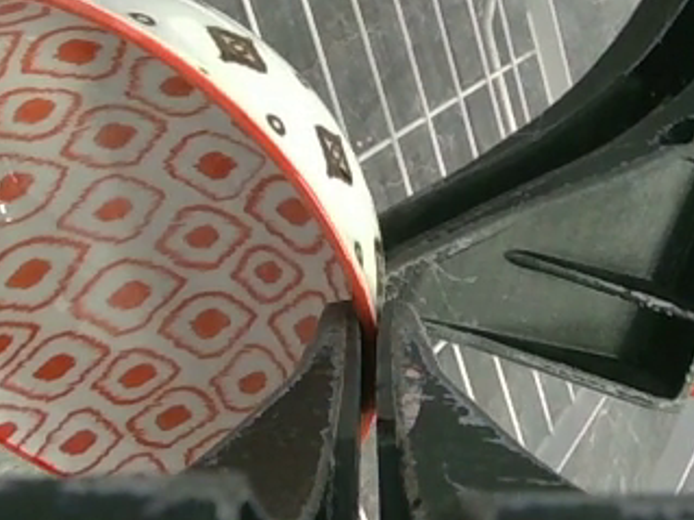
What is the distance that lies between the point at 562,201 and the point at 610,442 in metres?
0.416

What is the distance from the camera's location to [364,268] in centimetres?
12.9

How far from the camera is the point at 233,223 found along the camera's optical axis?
0.171m

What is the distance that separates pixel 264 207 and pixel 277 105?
1.84 inches

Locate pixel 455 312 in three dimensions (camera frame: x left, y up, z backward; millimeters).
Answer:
(-25, -12, -197)

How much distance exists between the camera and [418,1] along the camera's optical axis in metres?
0.415

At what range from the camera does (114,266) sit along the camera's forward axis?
7.08 inches

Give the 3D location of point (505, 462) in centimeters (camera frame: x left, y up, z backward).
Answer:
(-1.5, -1.9, -7.9)

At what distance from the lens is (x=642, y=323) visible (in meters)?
0.204

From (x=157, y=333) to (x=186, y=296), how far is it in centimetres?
1.1

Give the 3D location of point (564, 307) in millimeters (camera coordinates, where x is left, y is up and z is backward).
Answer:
(-52, -11, -200)

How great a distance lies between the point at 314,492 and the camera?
7.1 centimetres

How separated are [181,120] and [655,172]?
0.348 feet

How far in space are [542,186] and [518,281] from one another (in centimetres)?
2.3

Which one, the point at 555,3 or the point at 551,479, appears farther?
the point at 555,3

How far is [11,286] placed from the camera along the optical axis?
0.589 feet

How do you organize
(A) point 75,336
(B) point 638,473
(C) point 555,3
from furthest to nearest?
(B) point 638,473 → (C) point 555,3 → (A) point 75,336

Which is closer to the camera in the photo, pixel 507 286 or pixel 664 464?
pixel 507 286

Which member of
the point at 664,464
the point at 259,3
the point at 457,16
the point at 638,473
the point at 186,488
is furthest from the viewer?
the point at 664,464

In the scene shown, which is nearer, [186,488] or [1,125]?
[186,488]

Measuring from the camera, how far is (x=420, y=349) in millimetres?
116

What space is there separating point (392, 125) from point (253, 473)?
0.330m

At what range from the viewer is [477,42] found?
0.455 metres
